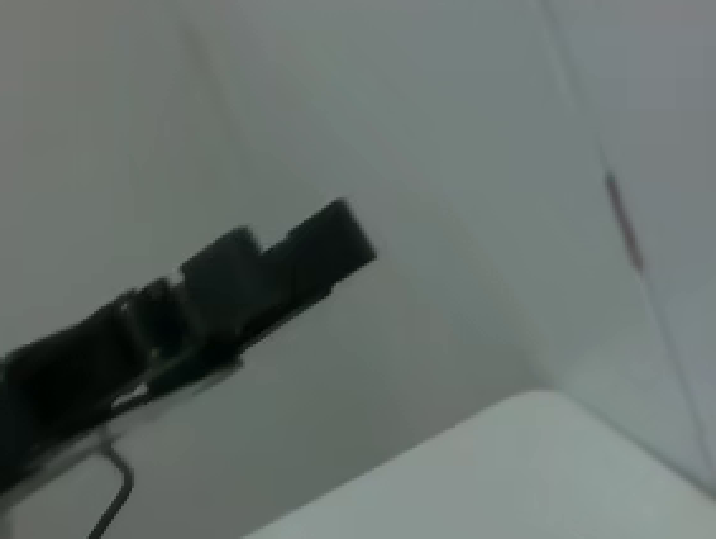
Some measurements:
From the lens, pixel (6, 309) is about 106.2 centimeters away.
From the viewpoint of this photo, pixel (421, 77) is 73.2 centimeters away.
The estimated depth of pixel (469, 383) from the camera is 92.1 centimeters.
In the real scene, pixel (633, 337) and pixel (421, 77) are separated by 17.0 centimeters, point to point.
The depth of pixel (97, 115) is 105.3 centimeters.
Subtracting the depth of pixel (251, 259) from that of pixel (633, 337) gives 28.8 centimeters.
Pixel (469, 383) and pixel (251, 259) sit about 56.9 centimeters from each other.
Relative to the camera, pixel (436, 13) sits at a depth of 67.1 centimeters.
